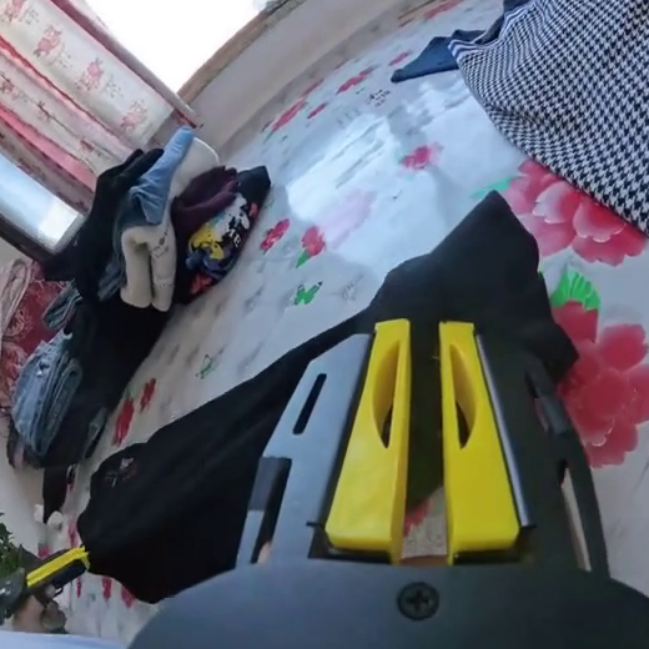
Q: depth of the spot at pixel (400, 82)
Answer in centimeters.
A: 68.2 cm
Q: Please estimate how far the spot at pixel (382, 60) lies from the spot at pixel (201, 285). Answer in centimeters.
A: 84.3 cm
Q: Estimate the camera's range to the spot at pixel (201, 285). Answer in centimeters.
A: 73.4 cm
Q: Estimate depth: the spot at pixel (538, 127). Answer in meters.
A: 0.309 m
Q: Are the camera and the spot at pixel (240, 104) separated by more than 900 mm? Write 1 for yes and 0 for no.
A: 1
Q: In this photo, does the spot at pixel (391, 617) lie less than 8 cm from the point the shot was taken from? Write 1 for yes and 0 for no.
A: 1
